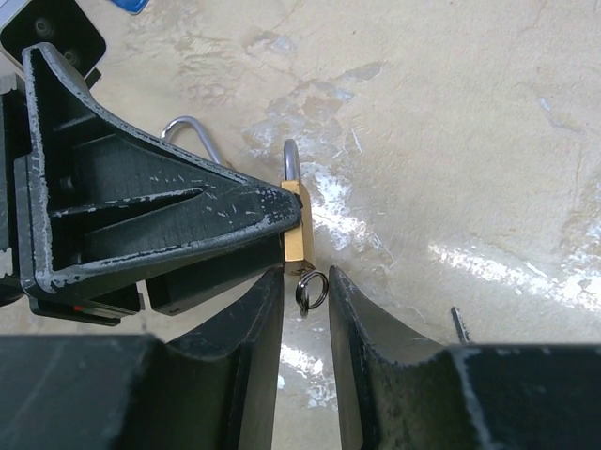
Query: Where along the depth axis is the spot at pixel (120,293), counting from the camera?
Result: Roughly 15.0 cm.
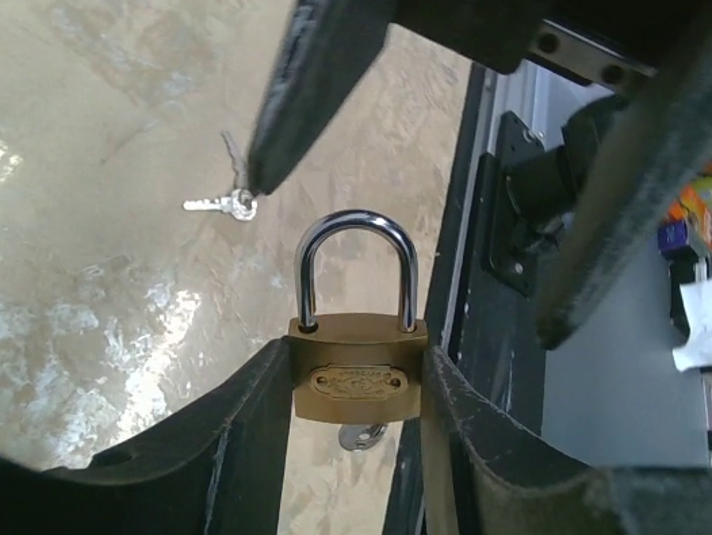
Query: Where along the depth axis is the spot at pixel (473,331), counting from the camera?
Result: Roughly 42.5 cm.
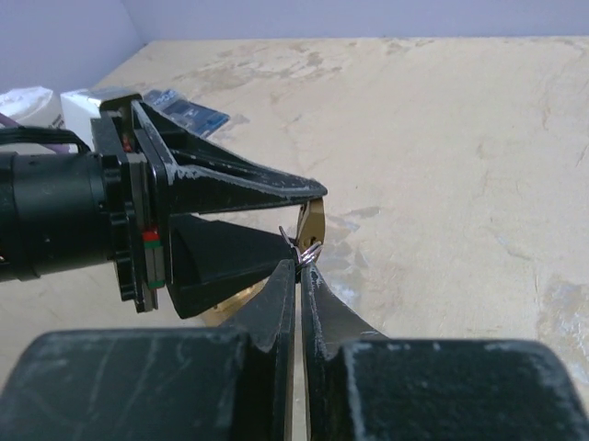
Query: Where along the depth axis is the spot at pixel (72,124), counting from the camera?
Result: Roughly 22.5 cm.
